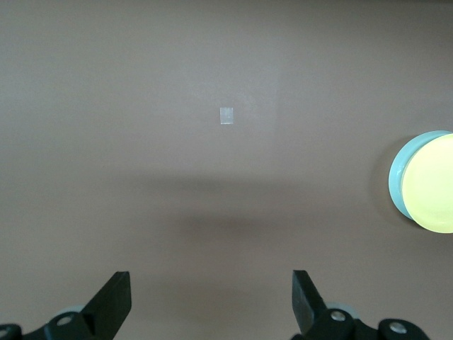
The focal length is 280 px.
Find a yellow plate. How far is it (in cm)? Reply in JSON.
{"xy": [433, 182], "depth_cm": 49.8}
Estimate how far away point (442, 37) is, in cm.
48.8
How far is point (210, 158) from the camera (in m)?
0.517
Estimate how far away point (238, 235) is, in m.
0.538
